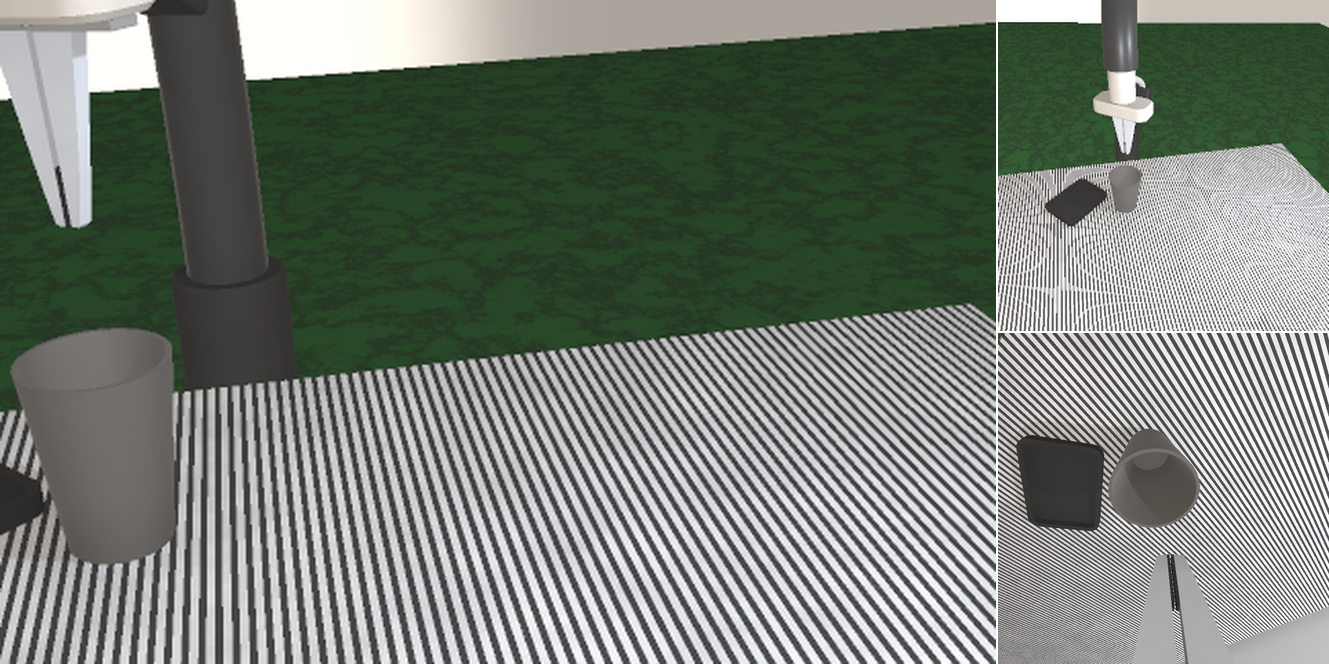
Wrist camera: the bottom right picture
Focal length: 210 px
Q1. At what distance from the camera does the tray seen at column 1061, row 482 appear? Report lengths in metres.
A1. It's about 0.286 metres away.

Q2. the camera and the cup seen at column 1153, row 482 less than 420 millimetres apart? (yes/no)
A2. yes

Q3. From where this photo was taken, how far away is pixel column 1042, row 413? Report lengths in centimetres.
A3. 24.0 centimetres or so.

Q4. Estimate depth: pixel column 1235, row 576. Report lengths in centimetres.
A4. The camera is 44.5 centimetres from pixel column 1235, row 576.

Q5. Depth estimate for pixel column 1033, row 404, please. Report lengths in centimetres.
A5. It's 23.3 centimetres away.

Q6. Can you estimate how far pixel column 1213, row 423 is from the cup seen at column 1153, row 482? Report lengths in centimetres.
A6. They're about 10.6 centimetres apart.

